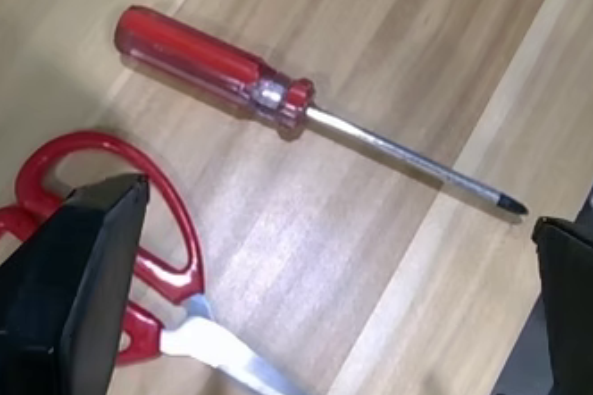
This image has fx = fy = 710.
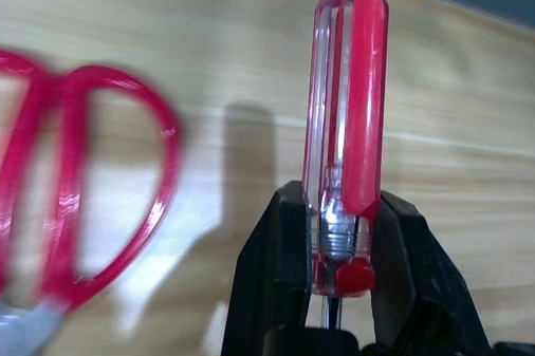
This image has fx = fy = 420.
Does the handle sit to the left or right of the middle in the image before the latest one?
left
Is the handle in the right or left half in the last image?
left
